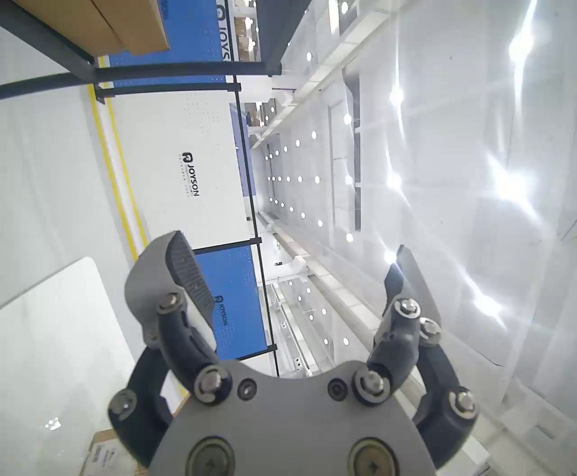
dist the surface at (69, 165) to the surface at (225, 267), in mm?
1494 millimetres

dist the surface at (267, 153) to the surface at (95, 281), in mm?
14021 millimetres

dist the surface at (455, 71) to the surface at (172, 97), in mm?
5677 millimetres

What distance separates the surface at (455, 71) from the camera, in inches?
170.0 inches

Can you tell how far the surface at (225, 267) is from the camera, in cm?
234.8 centimetres

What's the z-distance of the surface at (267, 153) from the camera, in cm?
1337.3 centimetres

